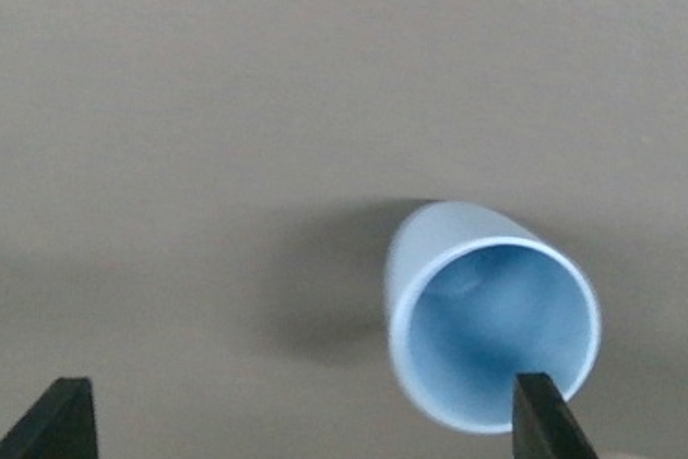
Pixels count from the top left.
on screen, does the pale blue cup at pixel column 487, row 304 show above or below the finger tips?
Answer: above
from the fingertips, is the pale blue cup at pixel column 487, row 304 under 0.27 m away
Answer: yes
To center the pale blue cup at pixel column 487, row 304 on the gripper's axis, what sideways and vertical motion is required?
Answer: right by 0.075 m / down by 0.027 m
